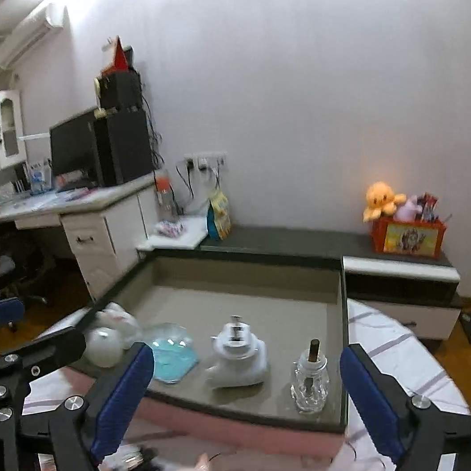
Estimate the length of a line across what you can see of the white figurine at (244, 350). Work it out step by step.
Physical size ≈ 4.6 cm
Edge pixels: (214, 353), (266, 348)
Size in pixels = sqrt((266 - 214)^2 + (353 - 348)^2) = 52 px
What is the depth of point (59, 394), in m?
0.227
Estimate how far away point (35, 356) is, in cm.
9.3
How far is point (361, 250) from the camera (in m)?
1.098
